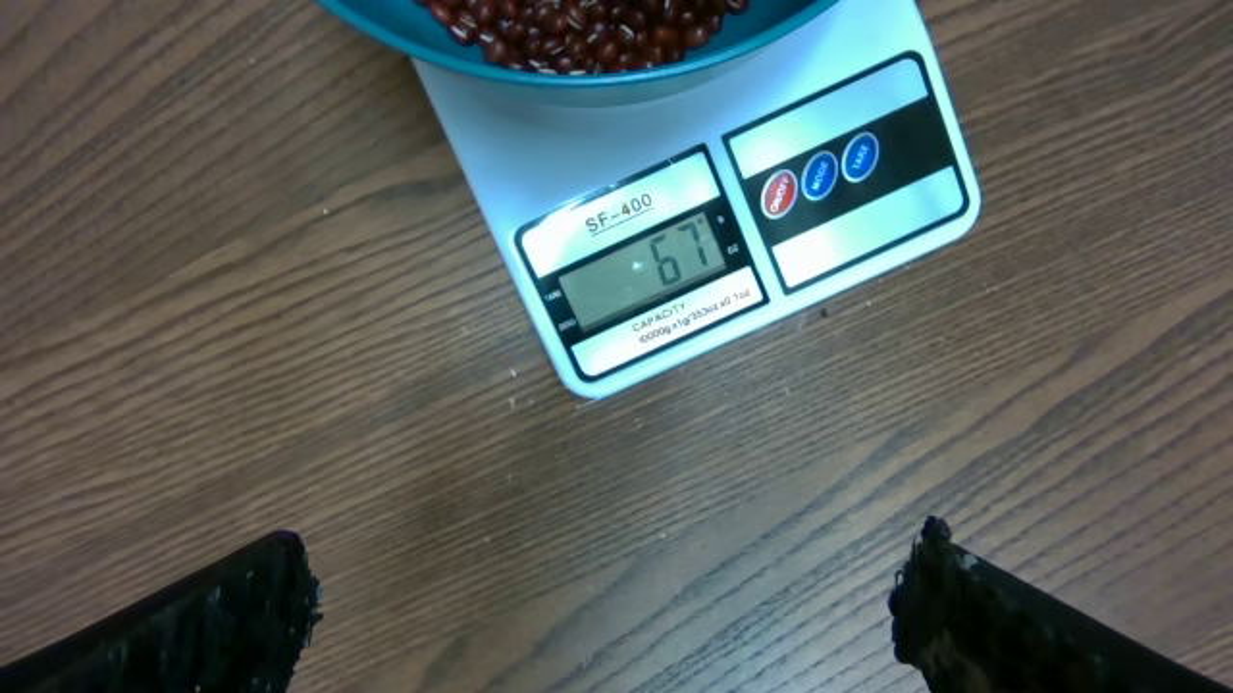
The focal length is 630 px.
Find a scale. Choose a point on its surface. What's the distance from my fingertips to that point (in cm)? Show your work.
Where the fingertips would meet: pixel (612, 569), depth ≈ 9.5 cm
Scale: pixel (690, 210), depth ≈ 20.2 cm
Forward = object depth - fingertip depth = 20.2 - 9.5 = 10.7 cm
Right of the fingertips ≈ 2.4 cm
Down from the fingertips ≈ -7.8 cm
Distance = √(forward² + right² + down²) = √(10.7² + 2.4² + (-7.8)²) = 13.5 cm
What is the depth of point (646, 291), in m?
0.205
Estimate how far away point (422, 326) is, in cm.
22.3
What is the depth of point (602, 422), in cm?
22.5
